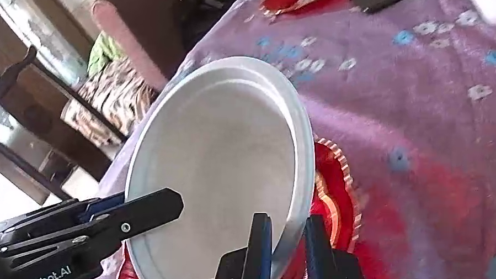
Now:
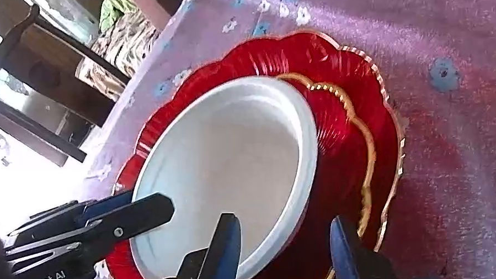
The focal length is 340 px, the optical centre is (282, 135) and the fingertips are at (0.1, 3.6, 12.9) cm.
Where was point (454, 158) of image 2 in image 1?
[400, 225]
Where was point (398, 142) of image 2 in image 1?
[354, 217]
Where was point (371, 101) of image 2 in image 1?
[337, 184]
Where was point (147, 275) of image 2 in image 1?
out of view
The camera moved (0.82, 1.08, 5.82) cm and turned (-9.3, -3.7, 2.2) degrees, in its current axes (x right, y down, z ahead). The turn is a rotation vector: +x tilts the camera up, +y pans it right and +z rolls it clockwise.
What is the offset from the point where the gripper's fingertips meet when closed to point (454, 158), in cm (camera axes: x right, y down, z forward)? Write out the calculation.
Same point in image 1: (400, 225)
Lens distortion: too large to triangulate
Depth by eye ≈ 15.7 cm
Right of the camera ≈ 8.8 cm
Down from the camera ≈ 1.2 cm
From the fingertips = (right, down, depth) − fingertips = (8.8, 1.2, 15.7) − (0.1, 3.6, 12.9) = (8.7, -2.4, 2.8) cm
Between the fingers? no
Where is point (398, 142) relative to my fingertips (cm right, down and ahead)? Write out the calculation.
Same point in image 1: (354, 217)
Lens distortion: small
Corrected for the turn = (354, 217) rotated by (9.3, 3.7, -2.2) degrees = (377, 158)
Disparity in x = 377 − 398 = -21 px
Pixels from centre = 377 − 282 = 95 px
Depth = (focal length × move right − pixels from centre × move ahead) ÷ disparity = (340 × 0.82 − 95 × 5.82) ÷ (-21) = (278.8 − 552.9) ÷ (-21) = -274.1 ÷ (-21) = 13.1 cm
Right of the camera ≈ 4.6 cm
Down from the camera ≈ 0.3 cm
From the fingertips = (right, down, depth) − fingertips = (4.6, 0.3, 13.1) − (0.1, 3.6, 12.9) = (4.5, -3.3, 0.2) cm
Between the fingers? no
